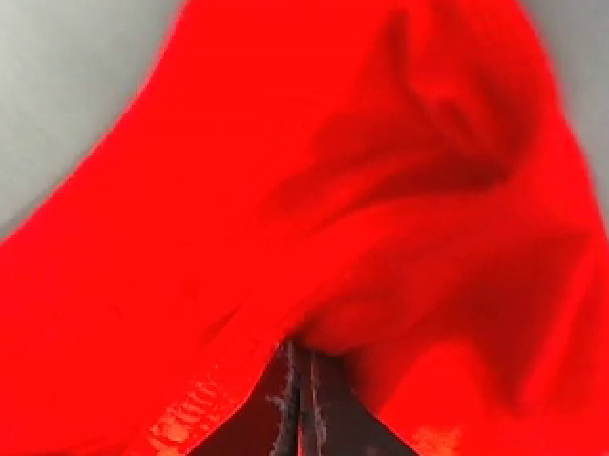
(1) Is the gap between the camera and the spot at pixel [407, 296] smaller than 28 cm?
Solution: Yes
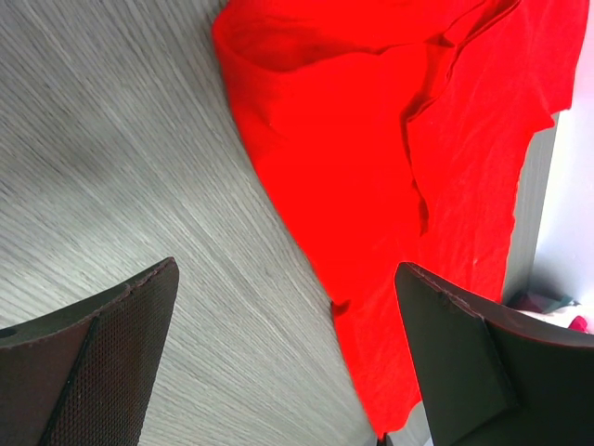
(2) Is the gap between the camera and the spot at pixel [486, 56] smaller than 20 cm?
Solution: No
